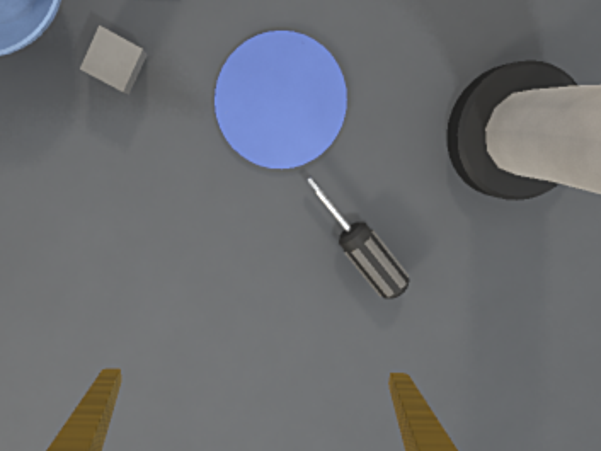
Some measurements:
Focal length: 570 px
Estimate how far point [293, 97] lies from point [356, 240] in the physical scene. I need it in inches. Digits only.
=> 4.0
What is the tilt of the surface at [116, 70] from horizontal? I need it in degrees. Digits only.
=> 0
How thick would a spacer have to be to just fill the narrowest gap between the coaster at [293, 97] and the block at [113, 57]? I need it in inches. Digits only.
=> 1.8
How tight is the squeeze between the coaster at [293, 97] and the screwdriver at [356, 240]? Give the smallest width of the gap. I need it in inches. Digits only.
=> 0.4
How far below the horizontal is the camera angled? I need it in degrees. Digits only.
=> 76
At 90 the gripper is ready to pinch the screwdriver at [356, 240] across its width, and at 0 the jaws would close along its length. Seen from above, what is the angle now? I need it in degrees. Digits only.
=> 49
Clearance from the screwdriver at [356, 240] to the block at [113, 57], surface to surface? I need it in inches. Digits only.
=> 5.0
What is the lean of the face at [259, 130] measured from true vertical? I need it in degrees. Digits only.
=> 90
